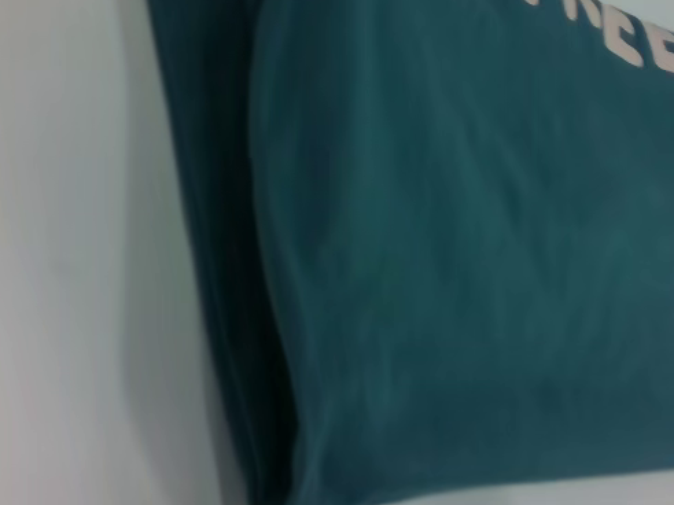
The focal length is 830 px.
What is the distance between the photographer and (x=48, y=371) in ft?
0.628

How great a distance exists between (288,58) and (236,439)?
111 millimetres

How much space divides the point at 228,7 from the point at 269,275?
98 millimetres

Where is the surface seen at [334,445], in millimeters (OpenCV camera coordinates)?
(-1, 51, 221)

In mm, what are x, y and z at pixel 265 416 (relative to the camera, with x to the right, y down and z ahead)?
(-19, 43, 221)

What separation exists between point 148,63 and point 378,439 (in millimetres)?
127

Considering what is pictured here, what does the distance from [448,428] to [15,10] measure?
0.171 metres

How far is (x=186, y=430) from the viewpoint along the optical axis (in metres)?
0.208

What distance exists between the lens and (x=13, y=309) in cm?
19.1

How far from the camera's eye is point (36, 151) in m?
0.211

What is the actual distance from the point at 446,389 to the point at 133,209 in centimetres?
10.9

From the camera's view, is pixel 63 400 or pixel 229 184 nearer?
pixel 63 400

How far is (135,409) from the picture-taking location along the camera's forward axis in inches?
7.92

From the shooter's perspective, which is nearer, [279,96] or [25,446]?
[25,446]

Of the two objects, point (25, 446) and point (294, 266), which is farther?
point (294, 266)

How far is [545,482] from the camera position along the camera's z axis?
0.916 feet

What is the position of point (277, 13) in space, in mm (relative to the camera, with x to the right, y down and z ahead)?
(-18, -73, 253)

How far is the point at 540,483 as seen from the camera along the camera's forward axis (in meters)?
0.286

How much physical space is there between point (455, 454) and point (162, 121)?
0.429 ft

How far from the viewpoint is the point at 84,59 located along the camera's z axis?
231mm

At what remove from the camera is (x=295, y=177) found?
0.235m
